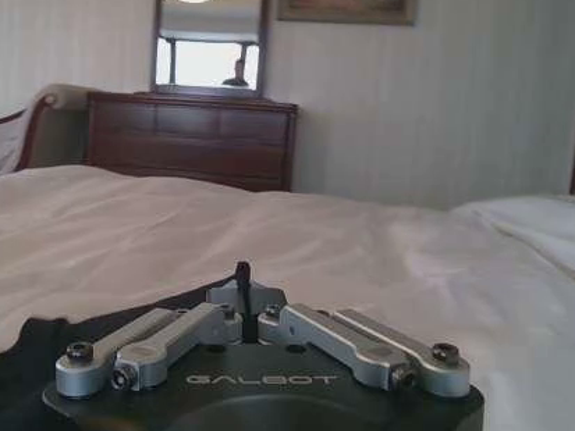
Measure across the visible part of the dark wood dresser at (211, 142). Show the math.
Real size ≈ 114.3 cm
Opposite edges: (89, 136), (293, 147)
Size in pixels = √((293 - 89)² + (147 - 136)²) = 204 px
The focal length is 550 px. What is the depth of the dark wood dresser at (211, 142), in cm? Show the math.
Distance from the camera = focal length × real size / size in pixels = 550 × 114.3 / 204 = 308.2 cm
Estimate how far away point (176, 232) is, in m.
0.82
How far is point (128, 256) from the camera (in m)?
0.68
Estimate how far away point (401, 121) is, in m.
3.23
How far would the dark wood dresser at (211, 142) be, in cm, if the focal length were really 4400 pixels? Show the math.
Distance from the camera = focal length × real size / size in pixels = 4400 × 114.3 / 204 = 2465.3 cm
